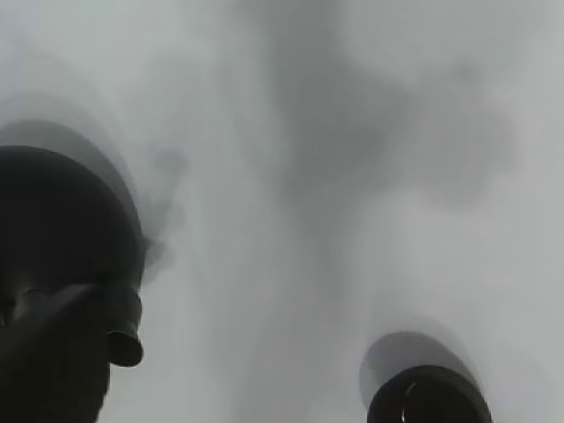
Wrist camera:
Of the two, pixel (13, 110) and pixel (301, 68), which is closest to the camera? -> Pixel (301, 68)
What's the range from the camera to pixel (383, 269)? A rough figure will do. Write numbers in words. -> Three hundred thirty-one millimetres
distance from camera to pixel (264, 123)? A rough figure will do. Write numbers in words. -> Three hundred thirty-seven millimetres
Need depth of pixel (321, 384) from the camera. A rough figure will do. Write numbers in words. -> Three hundred forty millimetres
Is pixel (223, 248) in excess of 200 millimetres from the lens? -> Yes
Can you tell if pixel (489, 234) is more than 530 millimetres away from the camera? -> No
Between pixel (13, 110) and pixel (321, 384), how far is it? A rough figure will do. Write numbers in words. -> Two hundred forty-five millimetres
